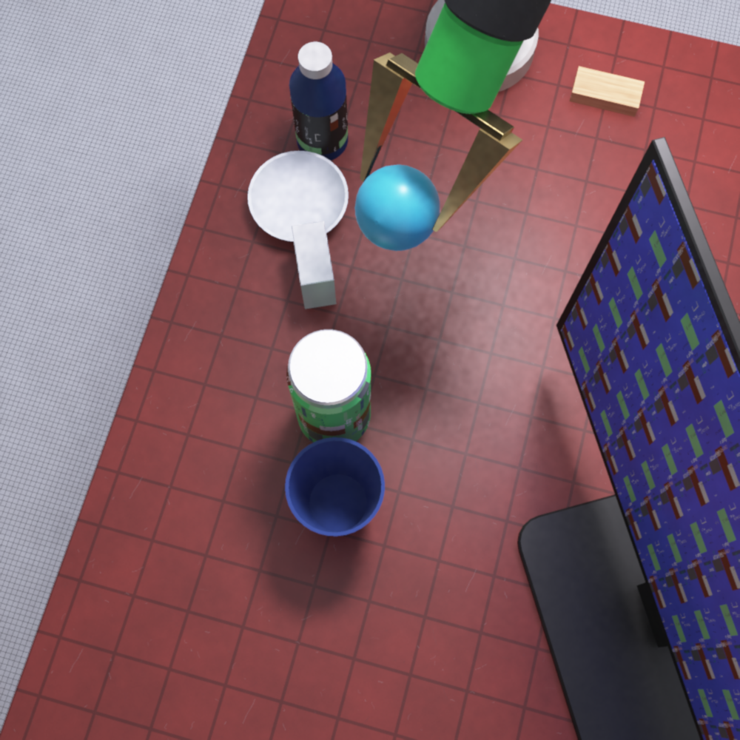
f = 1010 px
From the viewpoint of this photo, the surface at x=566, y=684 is 0.868 m away.
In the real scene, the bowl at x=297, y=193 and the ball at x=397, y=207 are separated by 0.281 m, point to point.
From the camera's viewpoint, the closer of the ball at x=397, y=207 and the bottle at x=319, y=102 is the ball.
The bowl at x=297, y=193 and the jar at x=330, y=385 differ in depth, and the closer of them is the jar.
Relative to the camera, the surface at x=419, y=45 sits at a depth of 1.069 m.
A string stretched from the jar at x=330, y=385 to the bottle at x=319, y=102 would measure 0.290 m.
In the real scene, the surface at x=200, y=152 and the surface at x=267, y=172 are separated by 0.982 m, point to point.
